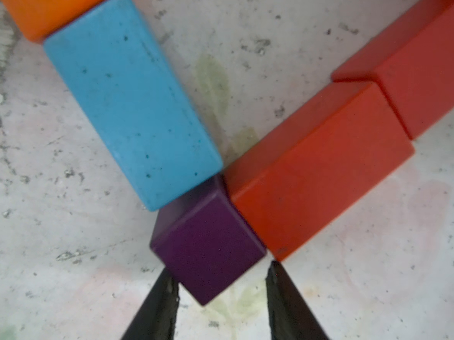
> Give the distance from the end effector fingertips to the red brick at 321,165.
(A) 2.1in
(B) 4.2in
(C) 8.5in
A
> Give the distance from the end effector fingertips to the light blue brick at 130,96.
(A) 1.2in
(B) 0.6in
(C) 2.7in
(D) 0.3in
C
